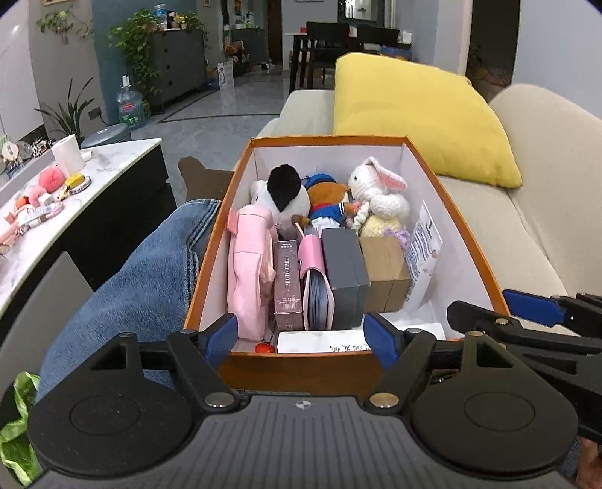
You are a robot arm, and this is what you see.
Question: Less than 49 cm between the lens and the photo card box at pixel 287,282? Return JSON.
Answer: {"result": true}

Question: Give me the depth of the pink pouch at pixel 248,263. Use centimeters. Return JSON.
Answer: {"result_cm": 23.1}

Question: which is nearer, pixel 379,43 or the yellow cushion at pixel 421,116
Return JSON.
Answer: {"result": "yellow cushion at pixel 421,116"}

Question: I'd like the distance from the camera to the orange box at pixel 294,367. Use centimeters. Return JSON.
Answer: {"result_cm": 16.3}

